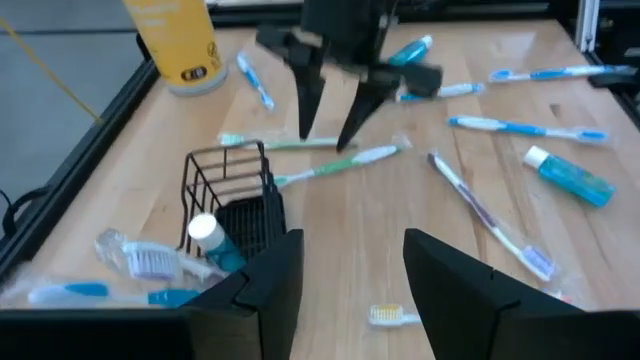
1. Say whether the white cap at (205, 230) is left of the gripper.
yes
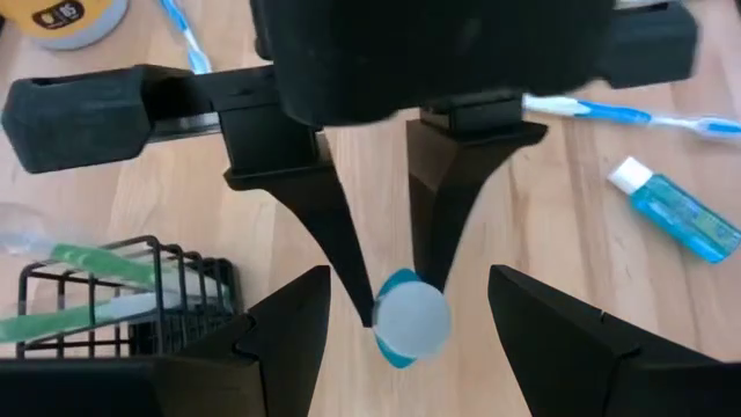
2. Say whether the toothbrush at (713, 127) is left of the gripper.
no
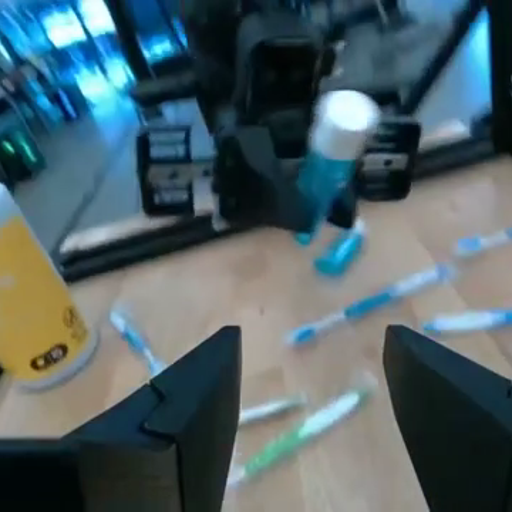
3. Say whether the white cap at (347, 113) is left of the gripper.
no
